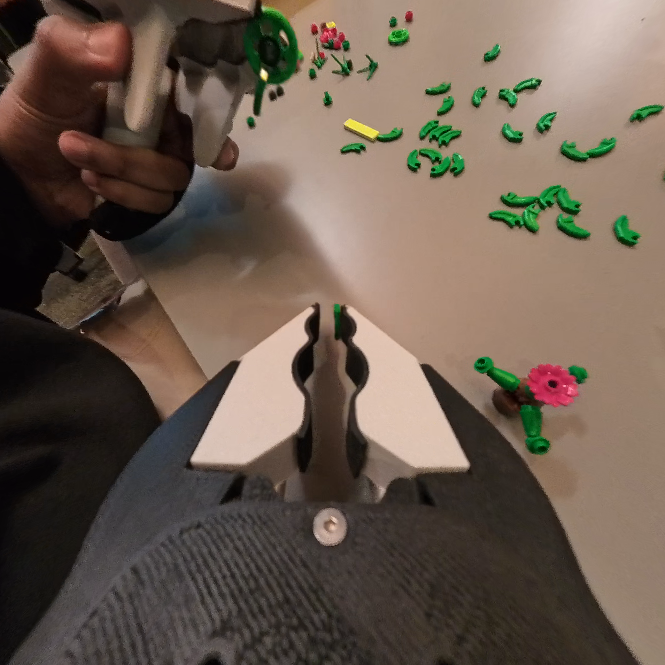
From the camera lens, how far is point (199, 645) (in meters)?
0.038

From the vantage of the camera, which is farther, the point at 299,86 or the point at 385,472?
the point at 299,86

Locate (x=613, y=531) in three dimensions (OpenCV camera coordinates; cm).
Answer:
(10.8, 7.7, 10.9)

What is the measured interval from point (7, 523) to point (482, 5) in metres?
0.491

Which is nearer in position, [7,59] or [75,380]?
[75,380]

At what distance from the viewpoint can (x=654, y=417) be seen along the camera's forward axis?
0.120 meters

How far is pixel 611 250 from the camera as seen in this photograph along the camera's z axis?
0.496 feet

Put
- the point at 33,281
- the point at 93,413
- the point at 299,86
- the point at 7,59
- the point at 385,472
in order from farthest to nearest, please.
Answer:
the point at 7,59 > the point at 299,86 > the point at 33,281 > the point at 93,413 > the point at 385,472

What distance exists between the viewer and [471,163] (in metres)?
0.191

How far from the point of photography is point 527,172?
7.08 inches

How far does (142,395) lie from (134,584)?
0.480 feet

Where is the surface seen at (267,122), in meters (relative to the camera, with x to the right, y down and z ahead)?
(-0.058, -0.186, 0.248)

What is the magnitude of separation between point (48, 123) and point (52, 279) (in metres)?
1.527

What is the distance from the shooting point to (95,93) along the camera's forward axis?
0.142 metres

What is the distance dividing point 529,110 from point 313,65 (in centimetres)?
20.0

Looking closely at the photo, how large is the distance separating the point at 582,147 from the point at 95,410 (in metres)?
0.328

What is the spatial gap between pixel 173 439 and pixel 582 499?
153 millimetres

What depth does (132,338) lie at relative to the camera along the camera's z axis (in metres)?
0.205

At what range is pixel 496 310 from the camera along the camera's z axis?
0.492ft

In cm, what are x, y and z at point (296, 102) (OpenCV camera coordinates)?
(-3.3, -20.6, 25.2)

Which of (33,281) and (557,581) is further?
(33,281)

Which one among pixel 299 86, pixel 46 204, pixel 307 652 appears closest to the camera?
pixel 307 652

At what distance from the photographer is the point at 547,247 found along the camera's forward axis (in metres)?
0.158
